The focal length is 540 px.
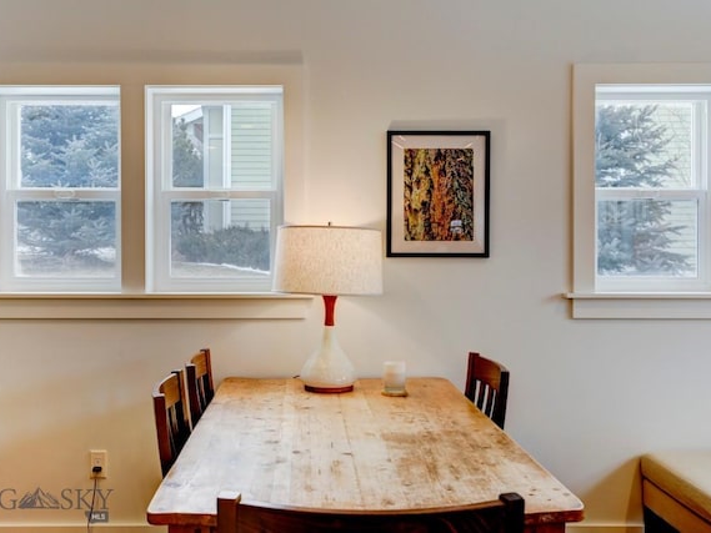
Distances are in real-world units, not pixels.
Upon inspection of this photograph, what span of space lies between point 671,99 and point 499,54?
0.78 metres

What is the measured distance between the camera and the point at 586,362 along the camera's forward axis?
7.32 ft

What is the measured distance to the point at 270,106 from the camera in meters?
2.32

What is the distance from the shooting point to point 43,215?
91.1 inches

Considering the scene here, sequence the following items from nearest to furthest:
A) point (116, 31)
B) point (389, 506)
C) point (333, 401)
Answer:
1. point (389, 506)
2. point (333, 401)
3. point (116, 31)

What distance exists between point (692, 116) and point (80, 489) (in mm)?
3000

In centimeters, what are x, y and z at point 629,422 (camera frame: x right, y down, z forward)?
(113, 65, 223)

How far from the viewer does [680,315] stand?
2.20 metres

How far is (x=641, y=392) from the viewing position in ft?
7.32

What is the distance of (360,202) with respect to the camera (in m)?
2.21

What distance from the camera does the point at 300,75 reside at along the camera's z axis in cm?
219

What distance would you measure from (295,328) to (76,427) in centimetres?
97

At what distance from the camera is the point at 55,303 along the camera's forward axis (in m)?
2.17

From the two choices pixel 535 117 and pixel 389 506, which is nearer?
pixel 389 506

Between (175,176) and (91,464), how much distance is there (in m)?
1.23

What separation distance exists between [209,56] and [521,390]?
1.87 metres

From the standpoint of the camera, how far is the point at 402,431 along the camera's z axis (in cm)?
152

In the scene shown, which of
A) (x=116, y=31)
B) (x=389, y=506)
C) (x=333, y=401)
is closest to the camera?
(x=389, y=506)

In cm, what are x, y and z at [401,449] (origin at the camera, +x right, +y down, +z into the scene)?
(12, 46, 136)

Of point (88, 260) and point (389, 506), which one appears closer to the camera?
point (389, 506)

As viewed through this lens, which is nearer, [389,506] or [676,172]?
[389,506]

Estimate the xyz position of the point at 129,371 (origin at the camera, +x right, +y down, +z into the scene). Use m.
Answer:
(-0.92, 0.43, 2.21)

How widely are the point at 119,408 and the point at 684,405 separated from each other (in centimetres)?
232
